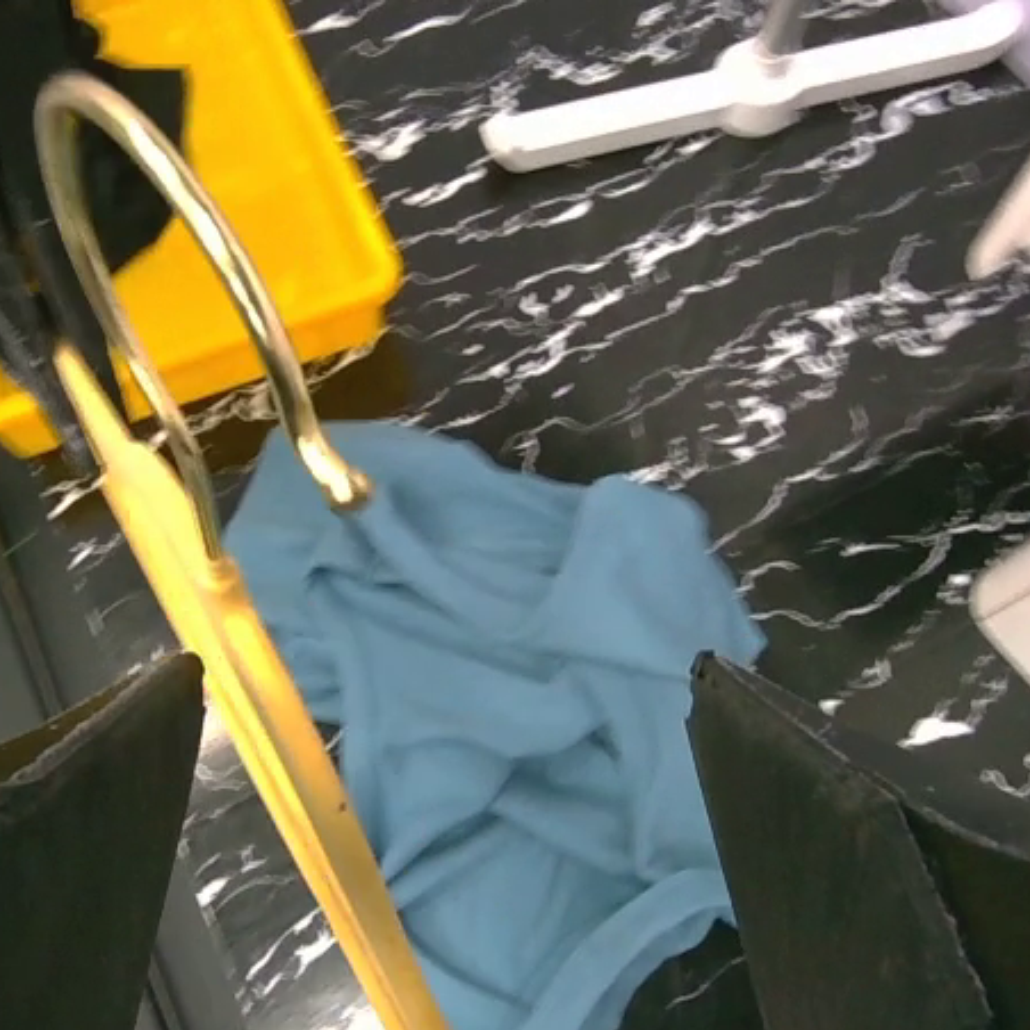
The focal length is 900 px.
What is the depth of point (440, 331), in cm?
53.3
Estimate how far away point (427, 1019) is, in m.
0.15
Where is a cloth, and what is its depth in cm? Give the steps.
Location: (497, 627)
Endpoints: (421, 433), (663, 957)
Apparent span = √((663 − 421)² + (957 − 433)²) = 577 px
Physical span ≈ 27.7 cm
Distance = focal length × physical span / apparent span = 900 × 27.7 / 577 = 43.2 cm
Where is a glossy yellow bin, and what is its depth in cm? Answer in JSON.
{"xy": [265, 146], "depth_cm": 58.5}
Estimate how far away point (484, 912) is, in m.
0.41
